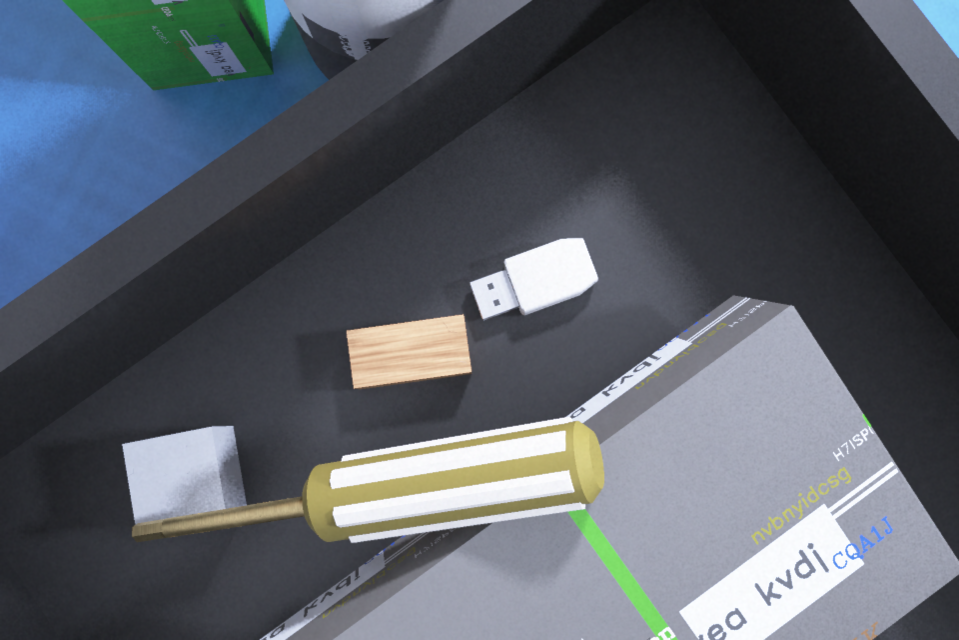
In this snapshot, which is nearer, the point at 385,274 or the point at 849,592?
the point at 849,592

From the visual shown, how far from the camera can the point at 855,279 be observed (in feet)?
1.047

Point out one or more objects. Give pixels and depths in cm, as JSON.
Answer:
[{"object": "screwdriver", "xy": [429, 486], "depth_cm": 24.9}, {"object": "cube", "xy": [184, 474], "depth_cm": 28.9}]

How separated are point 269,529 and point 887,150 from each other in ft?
0.688

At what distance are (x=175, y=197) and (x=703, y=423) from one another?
0.142 m

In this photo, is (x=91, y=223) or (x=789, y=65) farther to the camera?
(x=91, y=223)

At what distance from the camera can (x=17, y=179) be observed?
326 mm

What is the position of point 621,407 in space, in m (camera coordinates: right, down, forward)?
(0.038, 0.023, 0.273)

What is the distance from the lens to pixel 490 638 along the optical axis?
0.259 meters

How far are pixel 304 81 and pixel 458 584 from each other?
0.548ft

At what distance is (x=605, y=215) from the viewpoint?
0.321 metres

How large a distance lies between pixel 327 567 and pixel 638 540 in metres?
0.102

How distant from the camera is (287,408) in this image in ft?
1.037

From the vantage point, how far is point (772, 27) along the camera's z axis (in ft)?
0.972

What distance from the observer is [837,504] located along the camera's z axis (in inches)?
10.52

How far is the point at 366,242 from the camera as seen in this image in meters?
0.321

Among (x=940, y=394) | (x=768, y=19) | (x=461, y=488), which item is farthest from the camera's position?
(x=940, y=394)

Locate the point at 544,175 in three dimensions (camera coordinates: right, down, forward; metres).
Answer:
(0.021, -0.045, 0.323)
